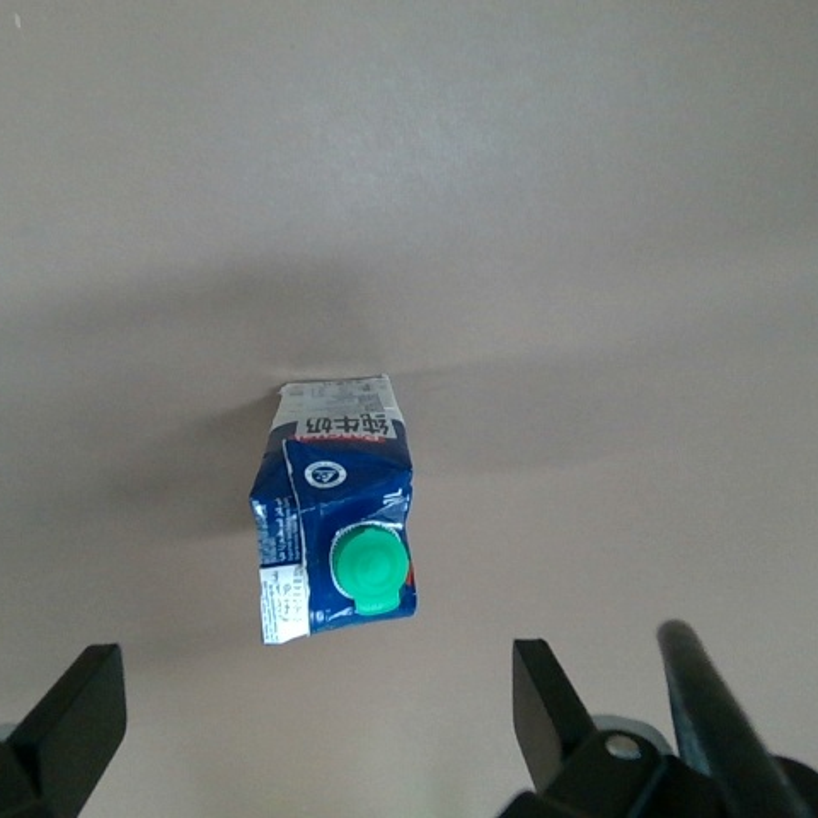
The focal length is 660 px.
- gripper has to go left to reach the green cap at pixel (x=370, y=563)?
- no
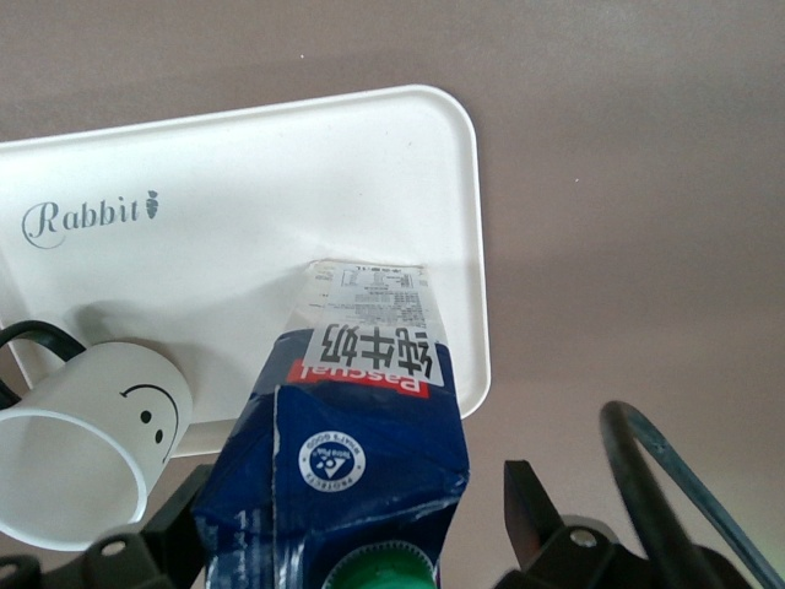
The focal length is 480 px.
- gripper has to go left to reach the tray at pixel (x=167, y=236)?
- yes
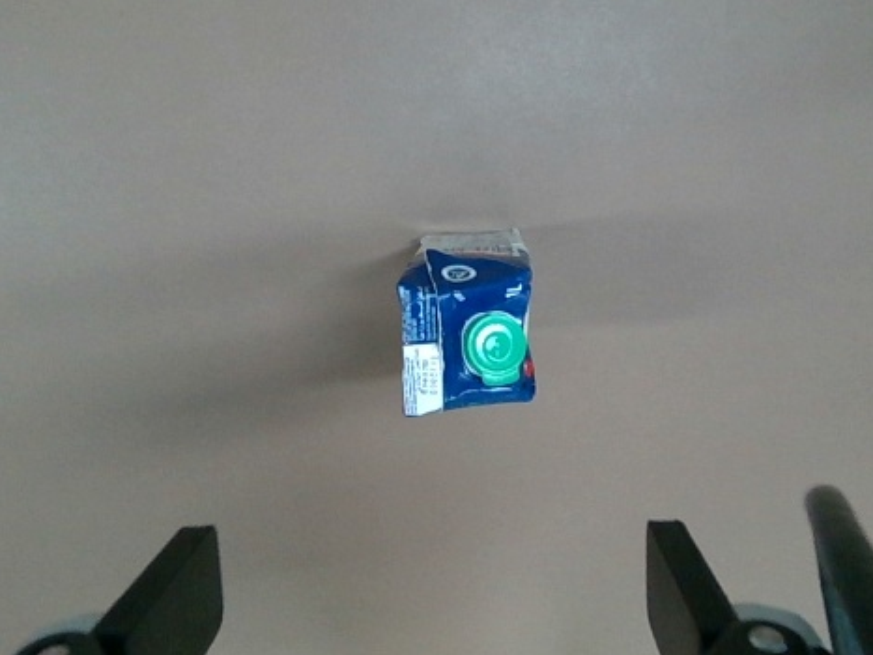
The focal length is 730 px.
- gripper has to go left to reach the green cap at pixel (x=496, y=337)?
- no
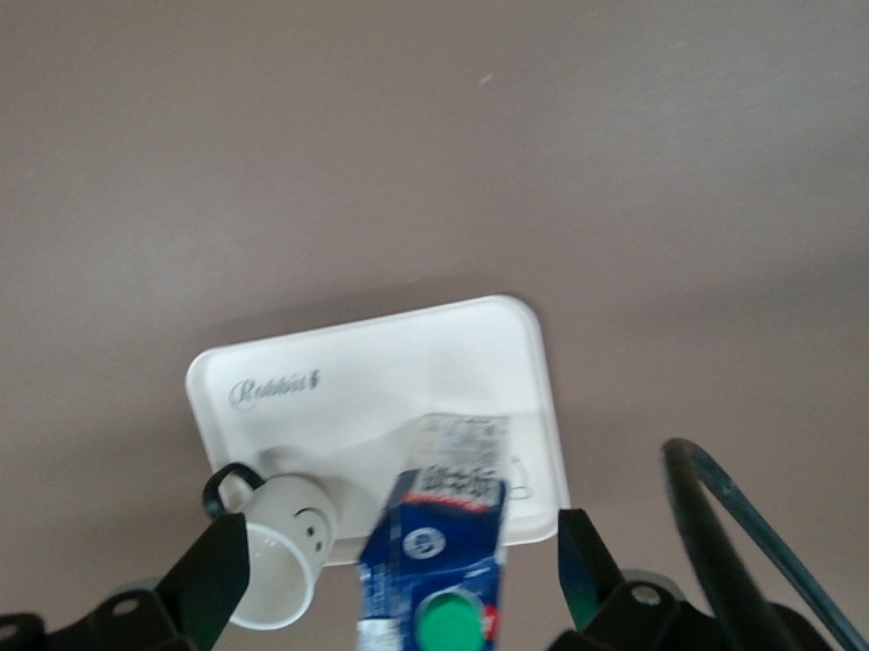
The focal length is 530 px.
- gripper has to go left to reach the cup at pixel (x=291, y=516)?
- yes
